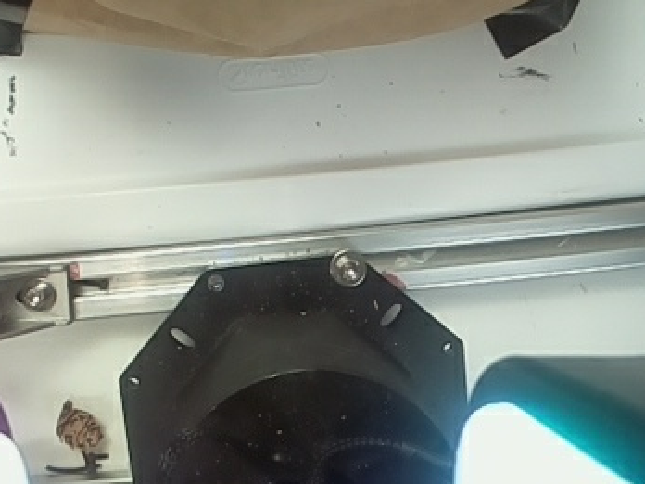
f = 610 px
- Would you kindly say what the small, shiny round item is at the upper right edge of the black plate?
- It is a metal screw or bolt head.
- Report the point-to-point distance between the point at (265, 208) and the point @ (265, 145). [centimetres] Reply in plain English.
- Around 3.1 cm, point to point.
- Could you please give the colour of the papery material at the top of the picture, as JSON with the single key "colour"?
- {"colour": "brown"}
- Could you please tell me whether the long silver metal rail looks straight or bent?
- The metal rail looks straight.
